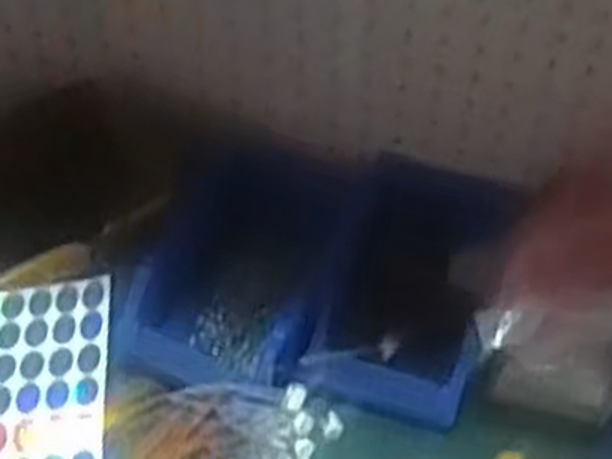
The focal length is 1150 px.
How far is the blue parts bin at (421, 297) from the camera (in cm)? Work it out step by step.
Opposite edges: (447, 170), (376, 412)
Physical size: about 18.5 cm
Size in the image = sqrt((447 - 376)^2 + (412 - 170)^2) = 252 px
Depth = focal length * physical size / size in the image = 1150 * 18.5 / 252 = 84.4 cm
